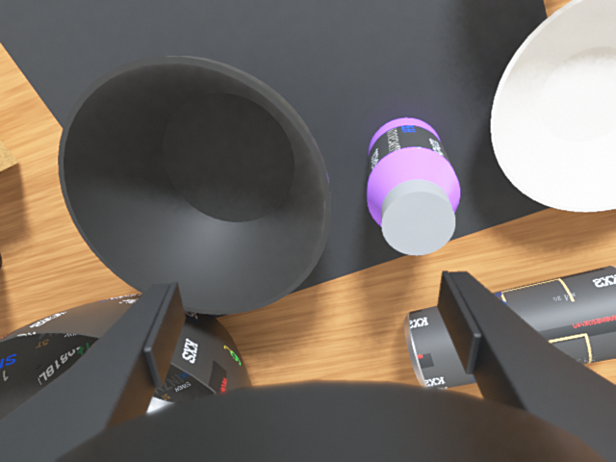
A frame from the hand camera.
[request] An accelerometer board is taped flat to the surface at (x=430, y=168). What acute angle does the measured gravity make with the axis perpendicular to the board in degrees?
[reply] Roughly 65 degrees.
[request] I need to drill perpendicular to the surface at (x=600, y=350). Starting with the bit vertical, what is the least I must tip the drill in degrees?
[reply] Roughly 6 degrees.
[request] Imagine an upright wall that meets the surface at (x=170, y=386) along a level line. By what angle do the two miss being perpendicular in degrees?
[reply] Roughly 0 degrees.
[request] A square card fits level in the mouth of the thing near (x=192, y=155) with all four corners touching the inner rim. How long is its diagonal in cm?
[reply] Roughly 13 centimeters.
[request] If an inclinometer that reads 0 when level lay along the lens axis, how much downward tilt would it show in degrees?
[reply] Roughly 60 degrees.
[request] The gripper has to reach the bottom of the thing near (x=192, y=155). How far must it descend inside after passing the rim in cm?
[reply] Roughly 6 centimeters.
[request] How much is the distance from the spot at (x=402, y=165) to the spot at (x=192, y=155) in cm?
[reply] Roughly 14 centimeters.
